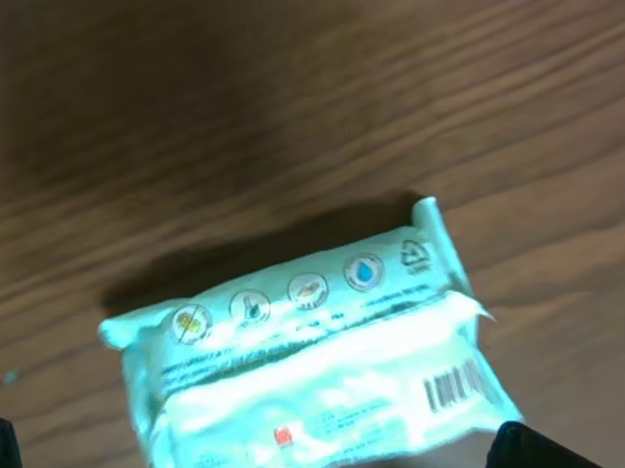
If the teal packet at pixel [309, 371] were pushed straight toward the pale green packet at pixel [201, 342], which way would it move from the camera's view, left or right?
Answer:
left
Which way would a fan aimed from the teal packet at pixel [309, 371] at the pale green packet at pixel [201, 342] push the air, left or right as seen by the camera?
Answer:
left
